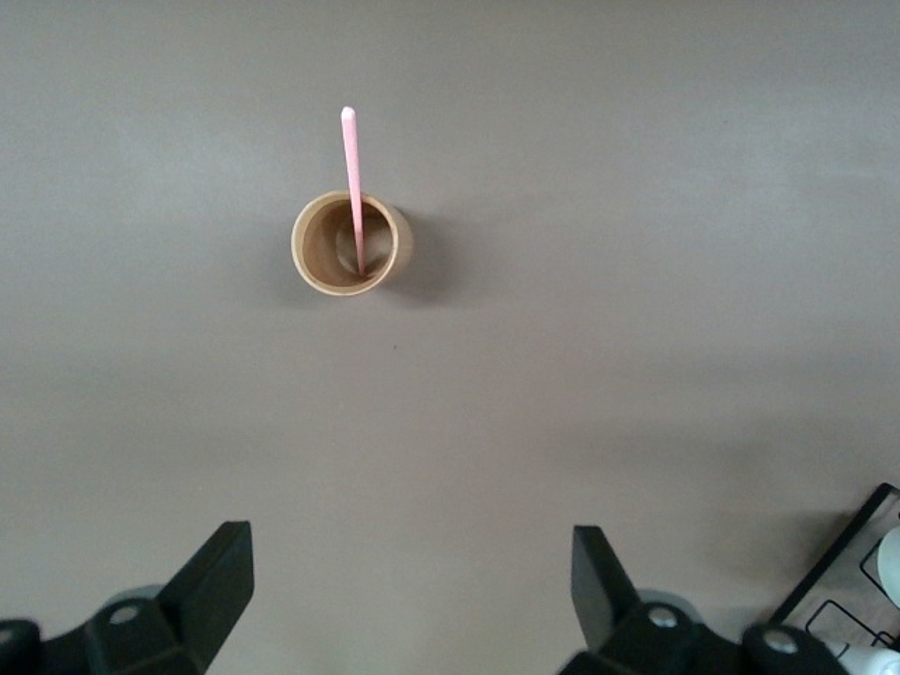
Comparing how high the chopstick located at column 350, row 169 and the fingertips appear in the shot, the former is higher.
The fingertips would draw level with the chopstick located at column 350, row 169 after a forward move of 0.23 metres.
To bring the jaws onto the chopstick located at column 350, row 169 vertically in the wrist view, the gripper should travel 0.15 metres up.
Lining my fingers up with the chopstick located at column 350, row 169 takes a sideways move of 0.06 metres to the left.
